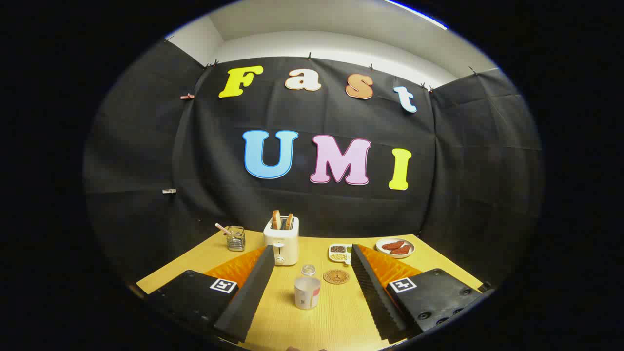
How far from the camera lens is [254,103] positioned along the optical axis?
0.809 meters

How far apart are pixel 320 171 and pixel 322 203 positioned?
207 mm

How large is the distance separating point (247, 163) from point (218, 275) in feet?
2.740

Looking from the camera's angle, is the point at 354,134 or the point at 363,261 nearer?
the point at 363,261

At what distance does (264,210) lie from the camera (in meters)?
0.853

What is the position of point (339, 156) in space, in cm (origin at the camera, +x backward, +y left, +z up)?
(-91.1, -13.6, 16.9)

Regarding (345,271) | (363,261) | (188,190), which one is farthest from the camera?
(188,190)

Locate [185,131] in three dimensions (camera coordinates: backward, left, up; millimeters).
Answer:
(-706, 821, 364)

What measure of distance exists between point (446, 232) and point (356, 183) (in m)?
0.886

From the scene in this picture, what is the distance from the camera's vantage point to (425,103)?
40.46 inches

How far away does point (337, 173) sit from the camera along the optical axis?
911 millimetres

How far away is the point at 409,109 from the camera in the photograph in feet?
3.305

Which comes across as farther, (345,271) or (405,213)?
(405,213)

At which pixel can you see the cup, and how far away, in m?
[307,291], 0.279 m

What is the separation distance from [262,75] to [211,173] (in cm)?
80.5

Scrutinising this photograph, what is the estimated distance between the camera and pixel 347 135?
924 mm

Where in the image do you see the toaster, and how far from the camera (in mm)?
(282,240), 498 mm

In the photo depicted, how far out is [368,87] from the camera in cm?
95.9

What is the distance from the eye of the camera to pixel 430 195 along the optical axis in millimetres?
1063
